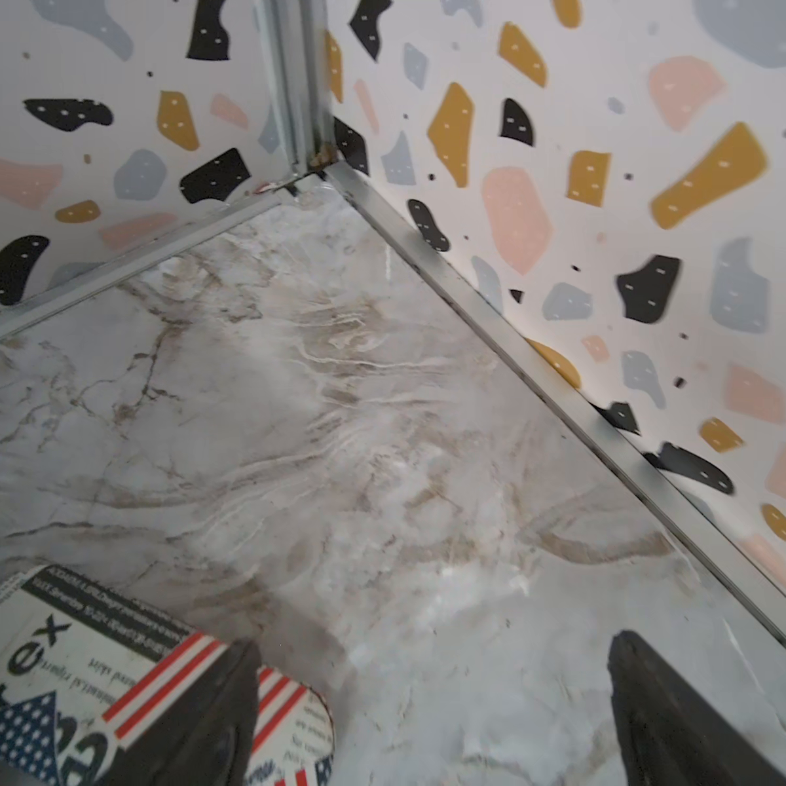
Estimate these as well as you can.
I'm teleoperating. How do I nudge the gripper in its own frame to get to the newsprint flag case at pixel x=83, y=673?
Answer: 5.3 inches left; 2.9 inches down; 1.9 inches forward
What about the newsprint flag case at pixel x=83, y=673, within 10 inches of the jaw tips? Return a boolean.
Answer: True
